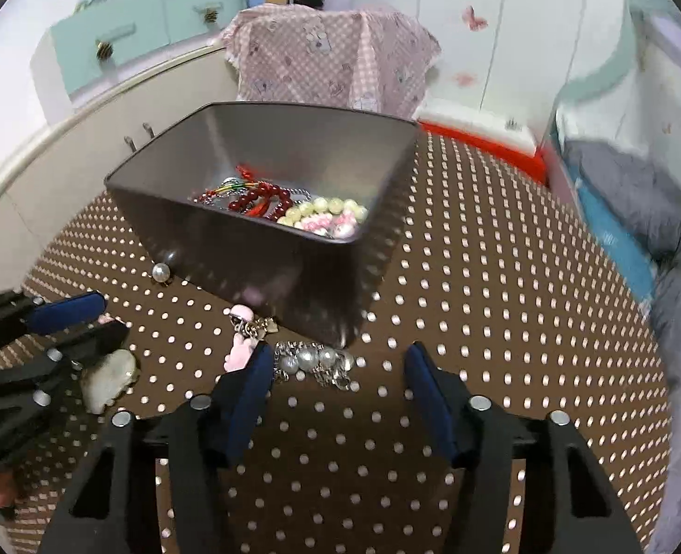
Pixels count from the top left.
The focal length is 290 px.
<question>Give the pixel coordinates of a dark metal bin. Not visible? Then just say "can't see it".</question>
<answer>[256, 252]</answer>
